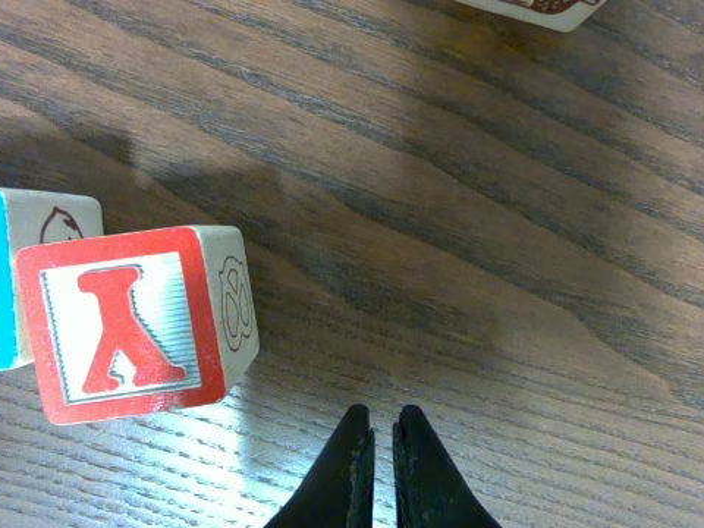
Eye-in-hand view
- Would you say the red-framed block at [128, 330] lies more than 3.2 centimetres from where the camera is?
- yep
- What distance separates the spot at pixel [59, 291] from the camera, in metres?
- 0.079 metres
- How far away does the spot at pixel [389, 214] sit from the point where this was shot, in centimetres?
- 10.8 centimetres
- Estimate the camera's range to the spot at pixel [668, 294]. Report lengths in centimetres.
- 11.0 centimetres
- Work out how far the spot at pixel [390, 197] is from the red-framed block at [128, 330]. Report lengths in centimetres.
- 6.0 centimetres
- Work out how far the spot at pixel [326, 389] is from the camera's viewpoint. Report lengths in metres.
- 0.111 metres
